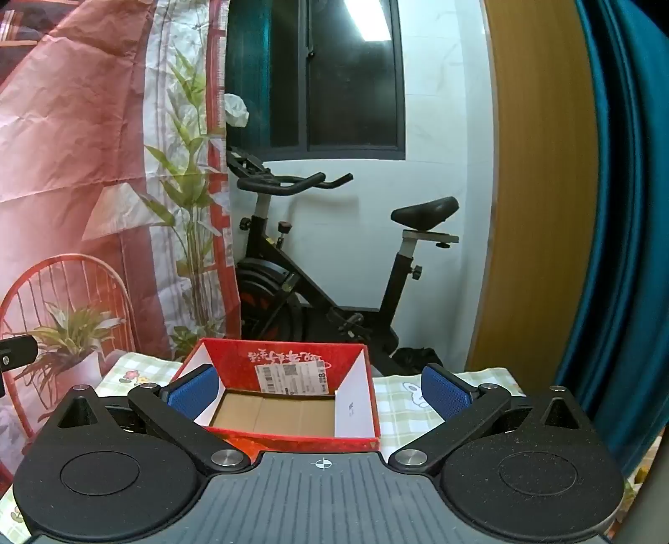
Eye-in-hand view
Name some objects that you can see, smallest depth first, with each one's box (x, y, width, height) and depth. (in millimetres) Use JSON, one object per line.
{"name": "red cardboard box", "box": [174, 339, 206, 120], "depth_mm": 587}
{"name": "black exercise bike", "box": [227, 147, 232, 228], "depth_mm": 1263}
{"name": "white plastic bag", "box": [225, 93, 24, 34], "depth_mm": 1377}
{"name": "black bag", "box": [392, 348, 51, 27], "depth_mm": 1387}

